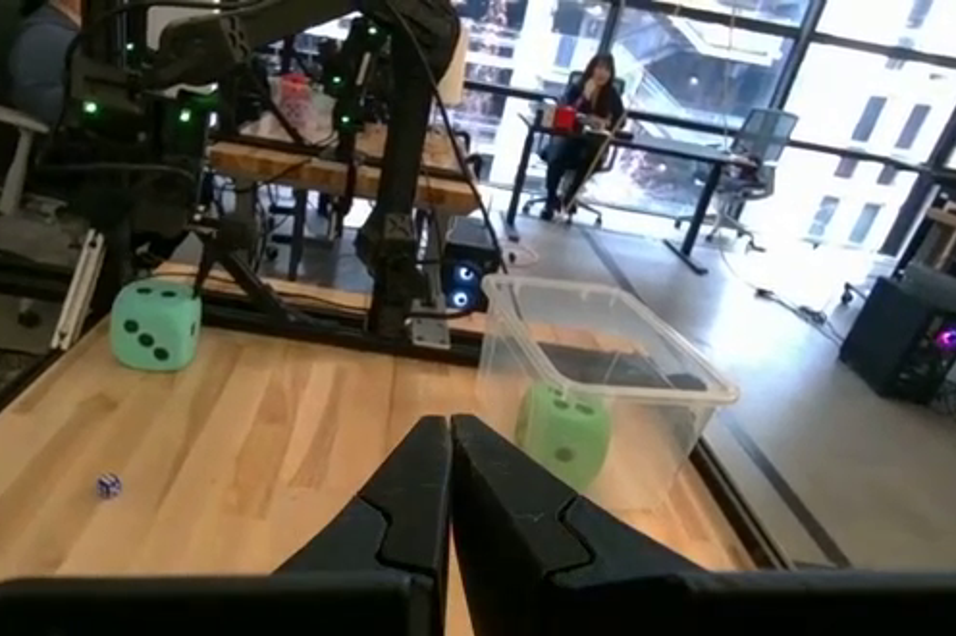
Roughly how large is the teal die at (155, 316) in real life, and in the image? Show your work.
True size ≈ 10.2 cm
Endpoints: (155, 280), (155, 371)
Size in pixels = 371 - 280 = 91 px
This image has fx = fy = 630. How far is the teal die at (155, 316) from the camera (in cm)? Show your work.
Depth = focal length * true size / size in pixels = 630 * 10.2 / 91 = 70.6 cm
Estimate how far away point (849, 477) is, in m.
2.253
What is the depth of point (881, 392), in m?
2.912
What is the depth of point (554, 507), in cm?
7.2
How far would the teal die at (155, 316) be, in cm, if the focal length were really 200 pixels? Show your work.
Depth = focal length * true size / size in pixels = 200 * 10.2 / 91 = 22.4 cm
